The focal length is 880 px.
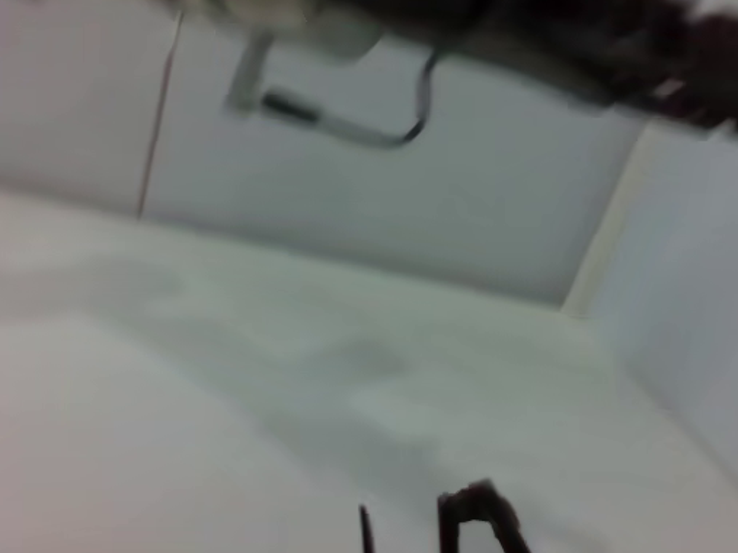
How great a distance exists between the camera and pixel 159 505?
1.181 ft

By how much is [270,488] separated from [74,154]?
1.209 feet

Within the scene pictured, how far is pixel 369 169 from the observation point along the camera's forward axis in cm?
70.7

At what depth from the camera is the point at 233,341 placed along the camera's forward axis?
0.500m

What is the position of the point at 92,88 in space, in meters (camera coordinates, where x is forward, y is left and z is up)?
(0.641, 0.196, 0.134)

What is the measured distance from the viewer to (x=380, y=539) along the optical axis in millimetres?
386

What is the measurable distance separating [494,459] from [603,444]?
0.311 feet

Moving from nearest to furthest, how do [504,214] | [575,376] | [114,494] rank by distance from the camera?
[114,494], [575,376], [504,214]

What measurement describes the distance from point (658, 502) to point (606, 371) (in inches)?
6.08

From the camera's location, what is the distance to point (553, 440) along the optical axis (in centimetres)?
52.1

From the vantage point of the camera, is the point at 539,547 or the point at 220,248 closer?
the point at 539,547

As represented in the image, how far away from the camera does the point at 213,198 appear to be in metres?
0.698

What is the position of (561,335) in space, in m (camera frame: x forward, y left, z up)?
(0.673, -0.148, -0.045)

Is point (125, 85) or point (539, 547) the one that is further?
point (125, 85)

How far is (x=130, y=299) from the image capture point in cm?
51.5

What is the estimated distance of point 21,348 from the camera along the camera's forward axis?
43.8 centimetres

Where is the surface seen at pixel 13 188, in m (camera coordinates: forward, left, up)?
(0.665, 0.262, 0.065)

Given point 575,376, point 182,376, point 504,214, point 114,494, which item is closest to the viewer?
point 114,494

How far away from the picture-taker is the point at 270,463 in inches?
16.08

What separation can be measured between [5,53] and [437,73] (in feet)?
1.005

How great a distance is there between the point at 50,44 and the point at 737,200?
1.575 ft

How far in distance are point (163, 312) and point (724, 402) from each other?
14.24 inches

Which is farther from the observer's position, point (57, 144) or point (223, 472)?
point (57, 144)
